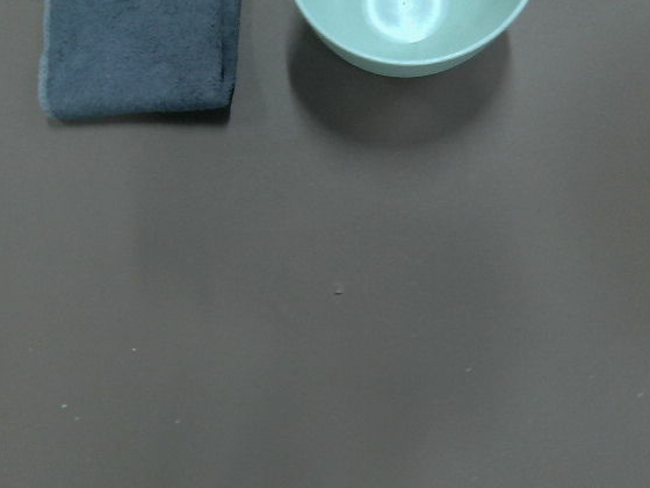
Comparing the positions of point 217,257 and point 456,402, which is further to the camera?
point 217,257

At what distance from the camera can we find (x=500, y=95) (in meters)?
0.32

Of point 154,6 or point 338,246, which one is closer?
point 338,246

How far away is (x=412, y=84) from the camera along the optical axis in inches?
12.88

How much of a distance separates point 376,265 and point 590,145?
0.14 m

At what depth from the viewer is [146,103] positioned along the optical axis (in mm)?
328

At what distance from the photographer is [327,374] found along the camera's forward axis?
308 mm

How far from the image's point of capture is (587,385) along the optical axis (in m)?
0.29

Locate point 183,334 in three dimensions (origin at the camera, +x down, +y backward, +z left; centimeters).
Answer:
(5.4, -31.8, 8.4)

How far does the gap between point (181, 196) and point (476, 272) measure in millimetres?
182

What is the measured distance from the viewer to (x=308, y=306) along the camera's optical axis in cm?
31.4

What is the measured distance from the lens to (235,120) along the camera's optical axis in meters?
0.33

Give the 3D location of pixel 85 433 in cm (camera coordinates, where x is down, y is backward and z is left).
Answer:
(11.3, -31.5, 14.2)

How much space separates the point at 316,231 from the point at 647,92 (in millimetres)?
207

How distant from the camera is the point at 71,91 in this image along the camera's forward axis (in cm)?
33.2

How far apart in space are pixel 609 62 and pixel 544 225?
10.5cm

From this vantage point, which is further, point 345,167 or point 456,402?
point 345,167

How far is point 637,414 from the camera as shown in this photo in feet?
0.95

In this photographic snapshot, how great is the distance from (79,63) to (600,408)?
36.8 cm

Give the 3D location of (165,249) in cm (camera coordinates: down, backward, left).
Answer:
(0.3, -32.5, 9.8)

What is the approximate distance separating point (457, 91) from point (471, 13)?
4.5cm
